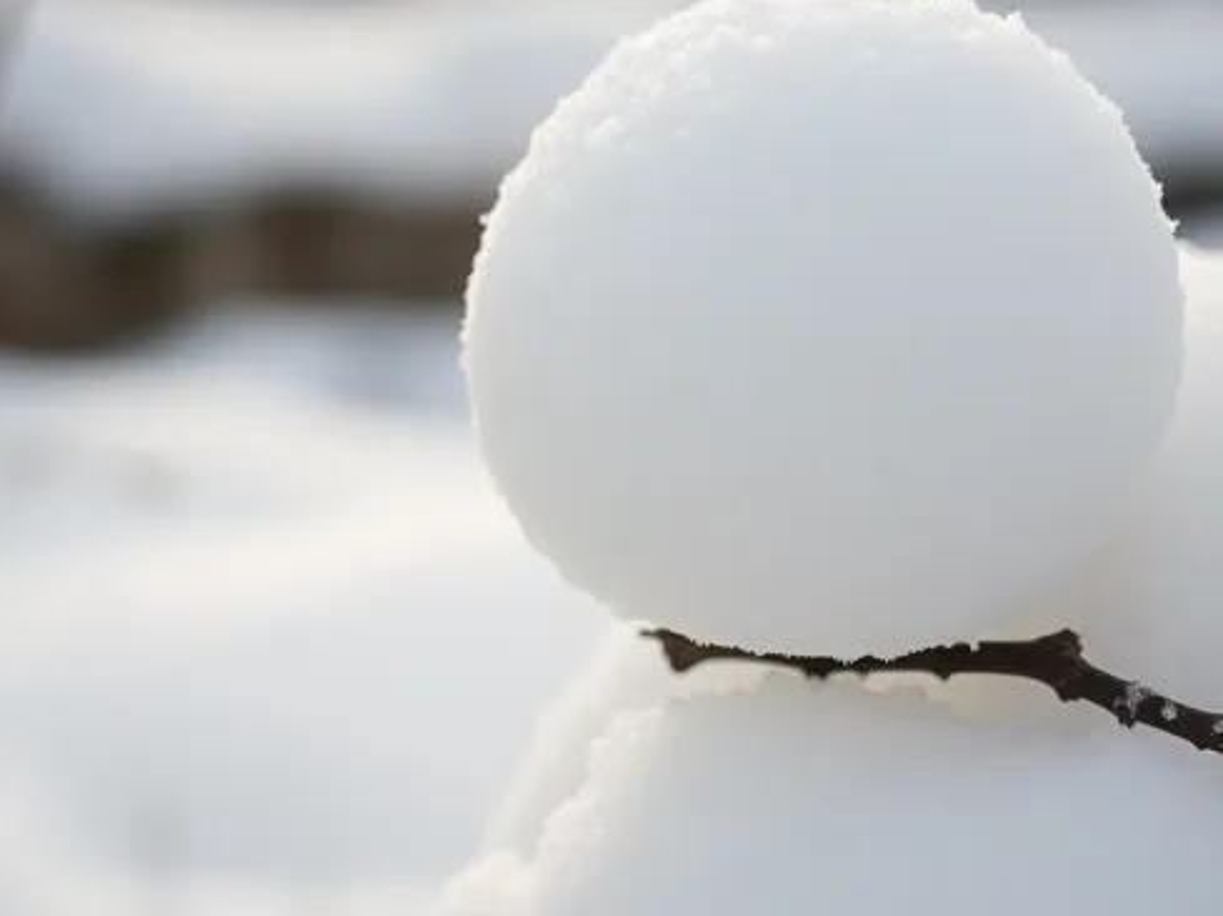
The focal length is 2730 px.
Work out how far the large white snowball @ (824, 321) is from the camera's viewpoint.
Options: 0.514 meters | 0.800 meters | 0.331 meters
0.514 meters
